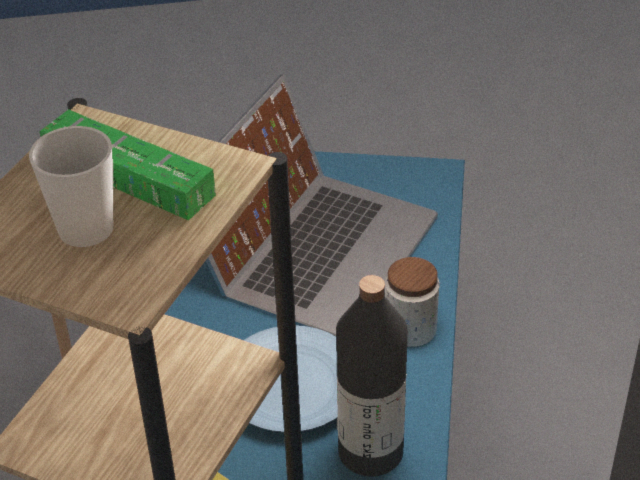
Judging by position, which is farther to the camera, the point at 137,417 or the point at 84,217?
the point at 137,417

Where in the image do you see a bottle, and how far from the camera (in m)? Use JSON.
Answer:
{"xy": [371, 382], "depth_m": 1.543}

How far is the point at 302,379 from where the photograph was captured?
1.792 meters

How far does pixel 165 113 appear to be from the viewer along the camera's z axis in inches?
148.31

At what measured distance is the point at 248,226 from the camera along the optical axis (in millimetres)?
1951

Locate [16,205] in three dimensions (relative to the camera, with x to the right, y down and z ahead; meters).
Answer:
(-0.287, -0.033, 1.198)

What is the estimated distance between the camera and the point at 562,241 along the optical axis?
10.859 feet

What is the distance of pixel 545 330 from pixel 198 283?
1354mm

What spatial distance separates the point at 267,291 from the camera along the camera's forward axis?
6.275 feet

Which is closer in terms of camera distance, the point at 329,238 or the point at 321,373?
the point at 321,373

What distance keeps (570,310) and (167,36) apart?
1.683 meters

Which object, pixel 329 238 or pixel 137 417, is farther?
pixel 329 238

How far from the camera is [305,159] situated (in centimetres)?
207.3

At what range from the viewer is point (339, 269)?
1946mm

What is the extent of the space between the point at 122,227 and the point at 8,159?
255.9cm

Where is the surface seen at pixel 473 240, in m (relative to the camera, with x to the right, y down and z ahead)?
(0.403, 0.001, 3.320)

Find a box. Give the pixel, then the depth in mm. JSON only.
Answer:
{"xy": [150, 169], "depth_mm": 1179}

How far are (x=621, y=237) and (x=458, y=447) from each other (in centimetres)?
83.9

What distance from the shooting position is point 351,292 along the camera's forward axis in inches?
75.13
